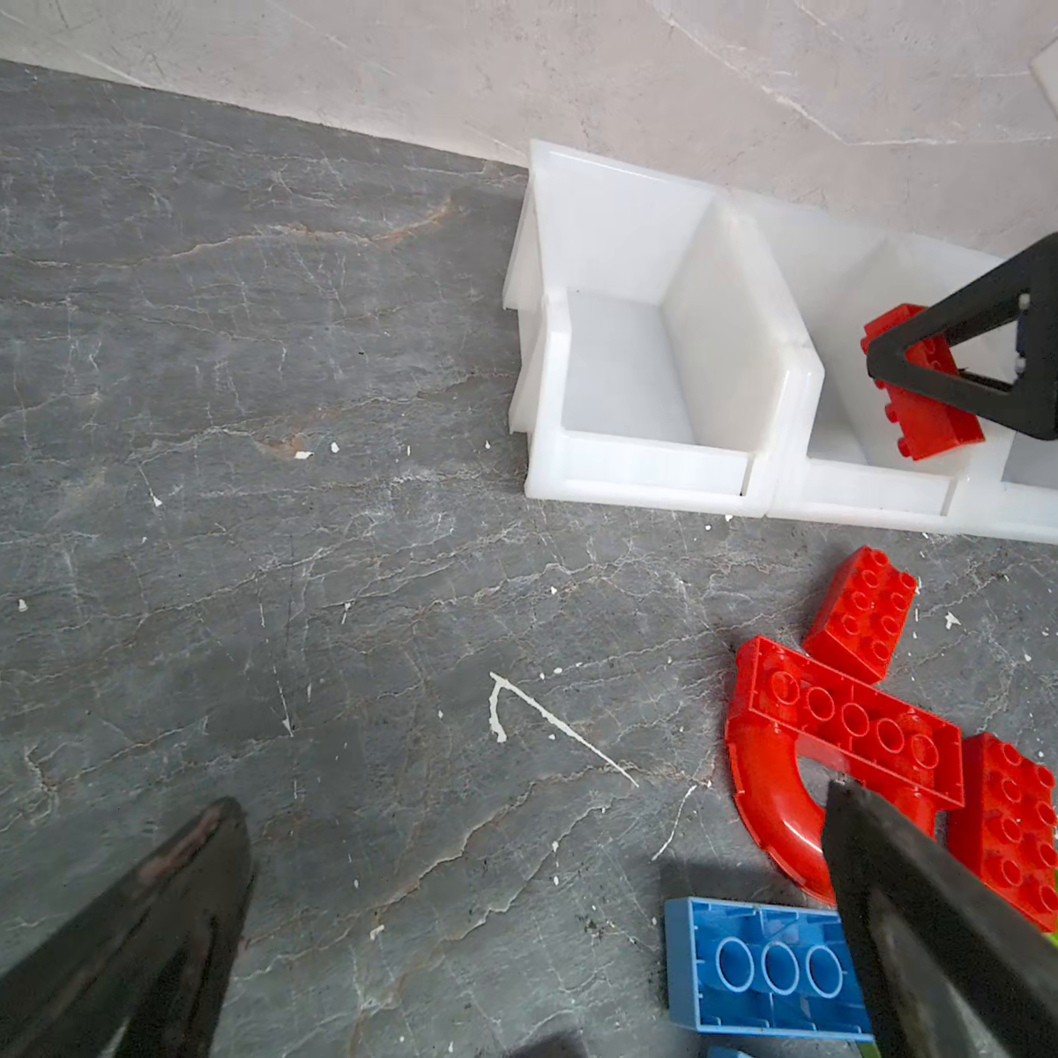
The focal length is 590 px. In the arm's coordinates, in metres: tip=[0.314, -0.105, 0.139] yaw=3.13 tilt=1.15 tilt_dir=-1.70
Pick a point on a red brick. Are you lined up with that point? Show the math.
Red brick: at (924, 404)
Spot straight below the gripper: (446, 926)
Gap right in the picture ≈ 0.179 m
Gap up in the picture ≈ 0.170 m
Picture right, in the arm's axes = (cos(yaw), sin(yaw)) = (cos(3.13), sin(3.13)) = (-1.000, 0.012)
Picture up, in the arm's axes = (-sin(yaw), cos(yaw)) = (-0.012, -1.000)
Move = gap right * picture right + gap up * picture up = 0.179 * (-1.000, 0.012) + 0.170 * (-0.012, -1.000) = (-0.181, -0.168) m
Target = tip + move = (0.314, -0.105) + (-0.181, -0.168) = (0.133, -0.273) m
Length of the move = sqrt((-0.181)^2 + (-0.168)^2) = 0.247 m
Lined up (within 0.02 m)? 0.247 >= 0.02, so no
